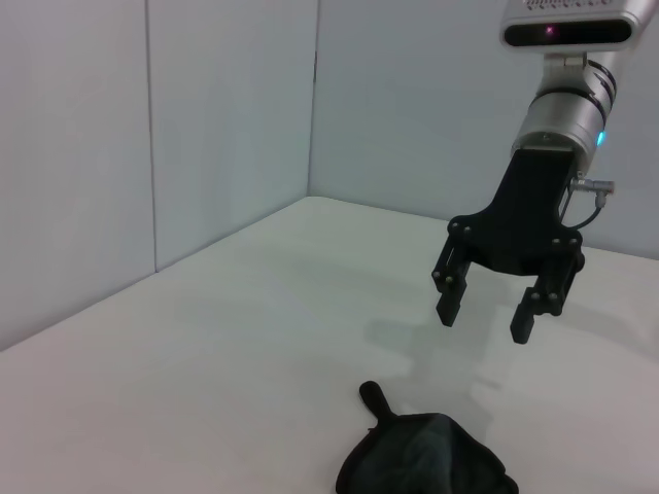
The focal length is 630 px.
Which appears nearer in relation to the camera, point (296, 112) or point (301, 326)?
point (301, 326)

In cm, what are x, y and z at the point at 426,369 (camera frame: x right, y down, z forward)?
(9.1, 10.6, 55.3)

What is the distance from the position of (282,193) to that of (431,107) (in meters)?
0.252

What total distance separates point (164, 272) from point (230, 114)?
21.3cm

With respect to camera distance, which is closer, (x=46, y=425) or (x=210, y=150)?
(x=46, y=425)

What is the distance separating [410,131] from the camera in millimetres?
932

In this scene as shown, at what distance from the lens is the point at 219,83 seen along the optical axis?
0.737 metres

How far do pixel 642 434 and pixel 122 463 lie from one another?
0.386 m

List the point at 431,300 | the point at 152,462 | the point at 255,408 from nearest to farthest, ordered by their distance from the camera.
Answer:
the point at 152,462, the point at 255,408, the point at 431,300

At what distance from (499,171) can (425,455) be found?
57.7cm

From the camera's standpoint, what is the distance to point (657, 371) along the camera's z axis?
582 mm

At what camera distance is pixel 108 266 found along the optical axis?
63.2 centimetres

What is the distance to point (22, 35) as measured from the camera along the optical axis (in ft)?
1.605

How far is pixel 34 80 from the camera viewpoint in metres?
0.508

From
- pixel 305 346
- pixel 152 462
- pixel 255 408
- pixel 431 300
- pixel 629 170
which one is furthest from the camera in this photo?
pixel 629 170

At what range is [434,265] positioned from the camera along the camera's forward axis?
784 millimetres

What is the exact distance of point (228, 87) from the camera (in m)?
0.754

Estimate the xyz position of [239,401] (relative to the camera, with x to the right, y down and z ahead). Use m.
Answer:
(-0.065, 0.118, 0.488)

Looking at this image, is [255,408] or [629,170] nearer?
[255,408]

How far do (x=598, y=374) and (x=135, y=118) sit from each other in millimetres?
499

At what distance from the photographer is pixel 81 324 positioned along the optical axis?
1.908ft

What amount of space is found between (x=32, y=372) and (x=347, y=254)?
39.9 cm

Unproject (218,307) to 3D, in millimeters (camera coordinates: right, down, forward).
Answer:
(-105, 58, 633)
